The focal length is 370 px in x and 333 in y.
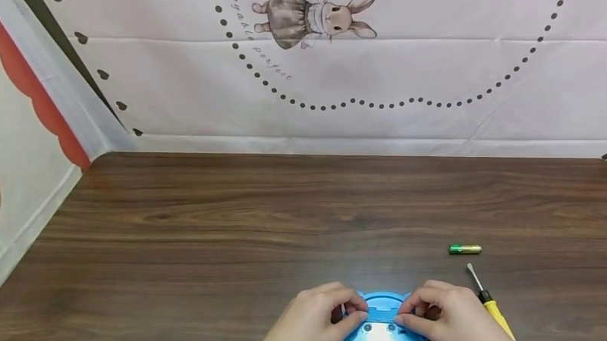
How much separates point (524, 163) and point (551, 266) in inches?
9.49

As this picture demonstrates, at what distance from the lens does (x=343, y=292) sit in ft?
1.350

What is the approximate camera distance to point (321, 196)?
0.640 metres

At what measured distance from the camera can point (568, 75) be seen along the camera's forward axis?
0.553 m

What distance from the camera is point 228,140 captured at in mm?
726

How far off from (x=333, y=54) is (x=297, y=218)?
293 mm

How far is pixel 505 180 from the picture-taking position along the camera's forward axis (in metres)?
0.622

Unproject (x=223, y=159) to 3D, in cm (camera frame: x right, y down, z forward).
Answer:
(-15.3, -2.4, 76.2)

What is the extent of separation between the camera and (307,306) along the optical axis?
0.388m

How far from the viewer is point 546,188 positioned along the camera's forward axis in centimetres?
59.9

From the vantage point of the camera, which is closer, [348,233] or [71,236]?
[348,233]

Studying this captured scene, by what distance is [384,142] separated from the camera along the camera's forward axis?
688 millimetres

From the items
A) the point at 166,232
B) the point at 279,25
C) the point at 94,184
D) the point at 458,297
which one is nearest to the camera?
the point at 458,297

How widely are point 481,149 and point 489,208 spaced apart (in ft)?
0.482

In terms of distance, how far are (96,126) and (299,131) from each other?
35.8 centimetres

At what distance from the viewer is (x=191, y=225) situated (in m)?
0.623

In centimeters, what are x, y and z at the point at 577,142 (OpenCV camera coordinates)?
(52.3, -6.2, 63.8)

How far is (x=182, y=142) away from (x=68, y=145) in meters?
0.178

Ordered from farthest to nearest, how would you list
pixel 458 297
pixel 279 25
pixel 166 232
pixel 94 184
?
1. pixel 94 184
2. pixel 166 232
3. pixel 279 25
4. pixel 458 297

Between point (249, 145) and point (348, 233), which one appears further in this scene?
point (249, 145)

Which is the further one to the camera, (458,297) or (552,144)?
(552,144)

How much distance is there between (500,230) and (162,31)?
60.6cm

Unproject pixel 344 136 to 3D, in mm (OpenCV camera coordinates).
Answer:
(77, -71, 686)
